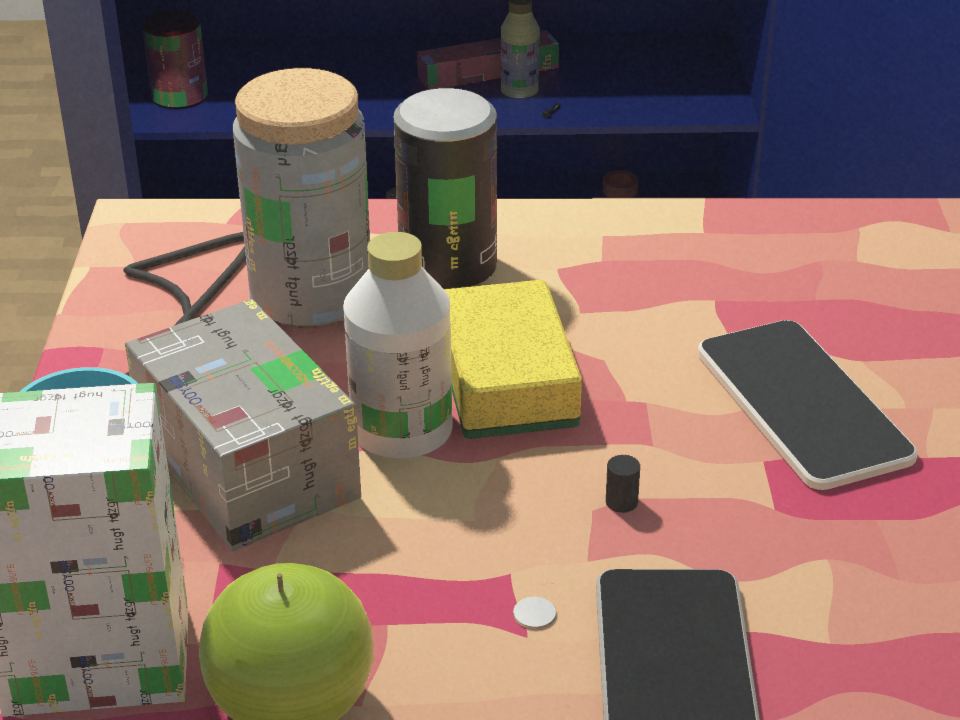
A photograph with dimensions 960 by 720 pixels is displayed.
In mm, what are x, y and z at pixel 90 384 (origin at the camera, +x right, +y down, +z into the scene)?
(-217, 14, 974)

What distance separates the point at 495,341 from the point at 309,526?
168 mm

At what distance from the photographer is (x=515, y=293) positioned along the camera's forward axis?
1100 mm

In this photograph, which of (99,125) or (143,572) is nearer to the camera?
(143,572)

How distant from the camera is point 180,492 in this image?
1.003 meters

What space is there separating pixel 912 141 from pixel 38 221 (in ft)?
5.234

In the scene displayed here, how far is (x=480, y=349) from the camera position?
1.052m

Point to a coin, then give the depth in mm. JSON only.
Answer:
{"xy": [534, 612], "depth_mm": 920}

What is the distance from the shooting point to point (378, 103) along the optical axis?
7.547 ft

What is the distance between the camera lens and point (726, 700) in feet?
2.826

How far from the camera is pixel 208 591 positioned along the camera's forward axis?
0.938m

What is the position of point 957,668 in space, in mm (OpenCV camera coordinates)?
(243, 157, 889)

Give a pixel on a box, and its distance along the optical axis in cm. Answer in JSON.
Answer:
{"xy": [88, 553], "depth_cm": 80.9}

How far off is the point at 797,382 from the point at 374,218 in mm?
340

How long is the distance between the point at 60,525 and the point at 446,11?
5.733 feet

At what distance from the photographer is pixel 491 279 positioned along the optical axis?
3.869 ft

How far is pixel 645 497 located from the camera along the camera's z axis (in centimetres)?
99.7

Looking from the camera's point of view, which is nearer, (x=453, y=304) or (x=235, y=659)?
(x=235, y=659)

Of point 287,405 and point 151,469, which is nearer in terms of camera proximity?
point 151,469
